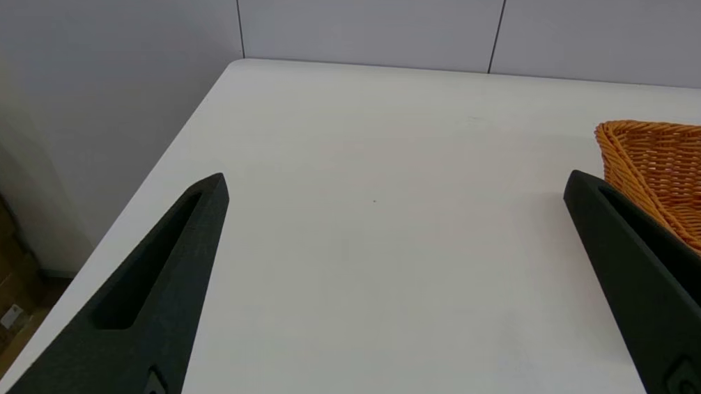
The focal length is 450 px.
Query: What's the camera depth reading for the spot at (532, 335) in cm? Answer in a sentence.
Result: The estimated depth of the spot at (532, 335) from the camera is 33.2 centimetres.
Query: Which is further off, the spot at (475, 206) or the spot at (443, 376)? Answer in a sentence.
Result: From the camera's viewpoint, the farther of the spot at (475, 206) and the spot at (443, 376) is the spot at (475, 206).
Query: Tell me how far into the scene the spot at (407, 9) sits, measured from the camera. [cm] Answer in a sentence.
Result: The estimated depth of the spot at (407, 9) from the camera is 64.8 centimetres.
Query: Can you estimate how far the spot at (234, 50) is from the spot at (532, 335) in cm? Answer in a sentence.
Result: Measured point to point, the spot at (532, 335) and the spot at (234, 50) are 59.1 centimetres apart.
